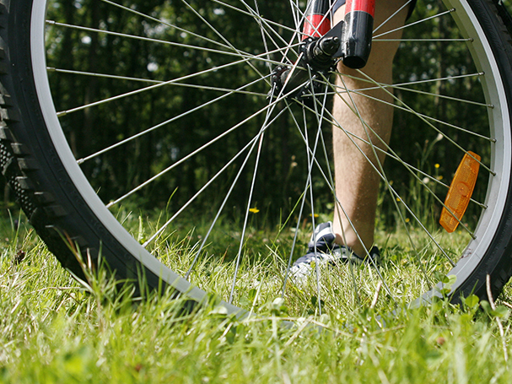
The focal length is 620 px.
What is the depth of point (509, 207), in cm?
68.7
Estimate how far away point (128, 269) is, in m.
0.516
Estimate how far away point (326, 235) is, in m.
0.798
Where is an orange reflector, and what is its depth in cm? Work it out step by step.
Pixel: (460, 192)
Edges: (446, 230), (474, 153)
Apparent size = √((474 − 446)² + (230 − 153)²) = 82 px
Actual size ≈ 9.7 cm
Depth = focal length × actual size / apparent size = 620 × 9.7 / 82 = 73.3 cm
